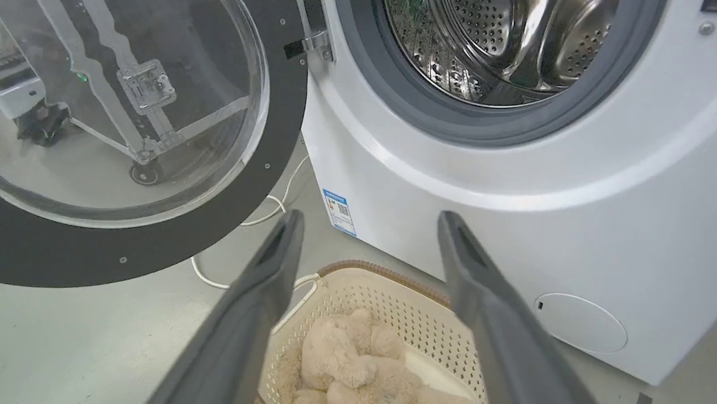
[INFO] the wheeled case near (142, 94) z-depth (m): 0.37
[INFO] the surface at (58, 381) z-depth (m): 0.63
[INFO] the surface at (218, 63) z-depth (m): 0.41
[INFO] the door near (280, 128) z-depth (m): 0.49
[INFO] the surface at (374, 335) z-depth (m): 0.50
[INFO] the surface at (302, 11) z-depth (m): 0.45
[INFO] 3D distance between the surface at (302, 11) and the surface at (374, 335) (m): 0.46
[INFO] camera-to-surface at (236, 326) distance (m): 0.07
